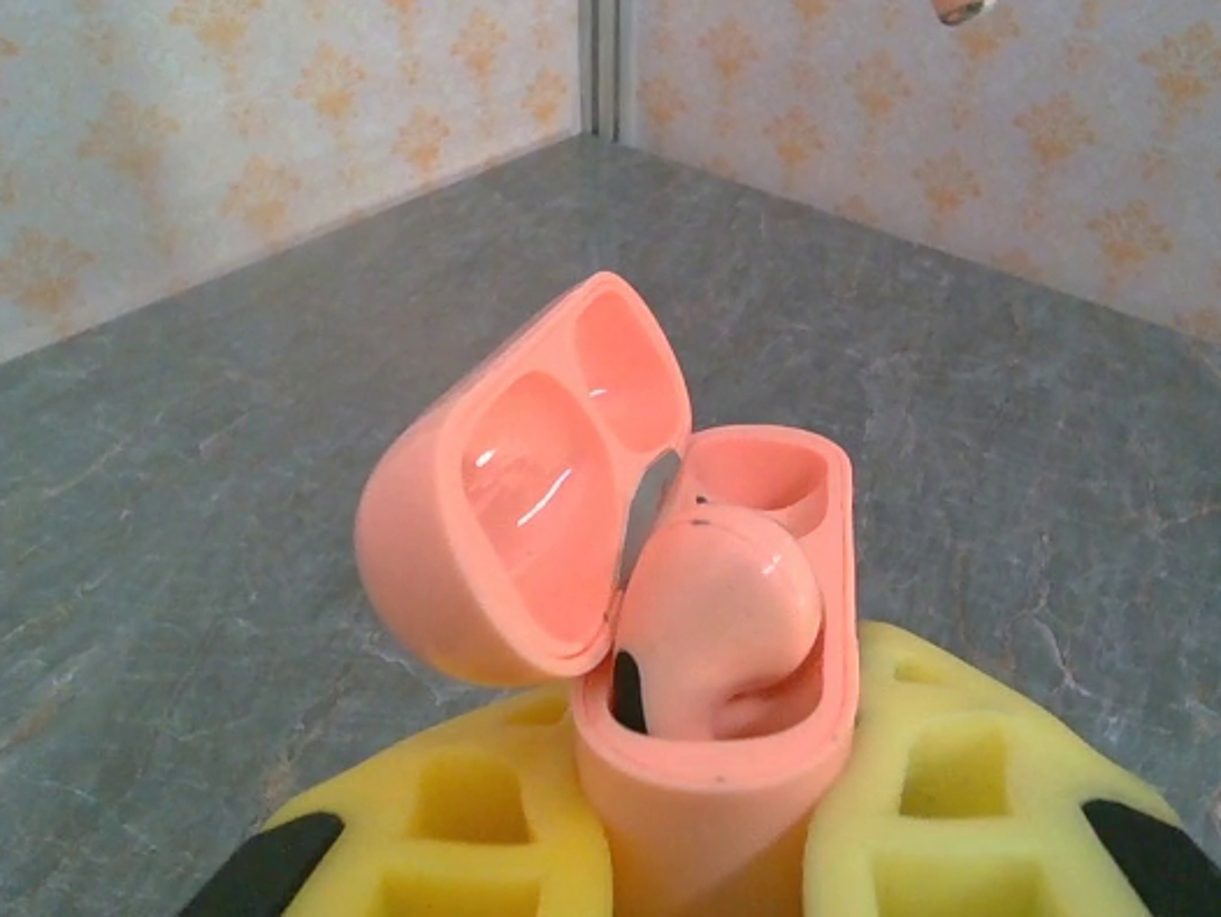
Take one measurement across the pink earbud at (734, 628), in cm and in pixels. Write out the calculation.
True span ~ 1.4 cm
Endpoints: (622, 609), (816, 642)
Apparent span = sqrt((816 - 622)**2 + (642 - 609)**2) = 197 px
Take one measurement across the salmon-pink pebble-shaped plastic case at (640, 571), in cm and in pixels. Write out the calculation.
True span ~ 3.9 cm
Endpoints: (481, 370), (820, 797)
Apparent span = sqrt((820 - 481)**2 + (797 - 370)**2) = 545 px
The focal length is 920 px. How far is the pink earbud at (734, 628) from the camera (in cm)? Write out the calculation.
Distance from the camera = focal length * true span / apparent span = 920 * 1.4 / 197 = 6.5 cm
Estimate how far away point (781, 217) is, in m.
0.73
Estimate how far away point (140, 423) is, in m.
0.48
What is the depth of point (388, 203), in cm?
71.2
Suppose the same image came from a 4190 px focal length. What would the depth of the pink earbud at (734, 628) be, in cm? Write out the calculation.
Distance from the camera = focal length * true span / apparent span = 4190 * 1.4 / 197 = 29.8 cm
